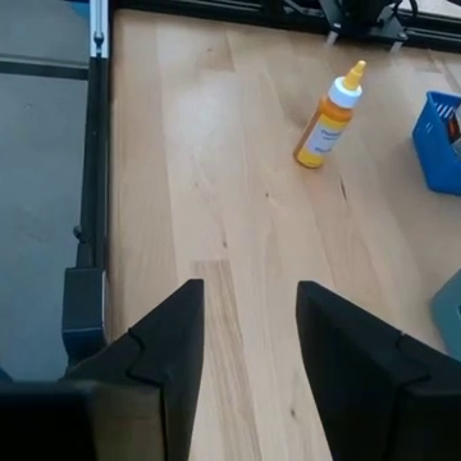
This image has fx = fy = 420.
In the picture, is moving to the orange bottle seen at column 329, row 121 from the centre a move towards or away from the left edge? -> away from
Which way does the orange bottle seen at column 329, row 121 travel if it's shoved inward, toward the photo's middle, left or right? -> left
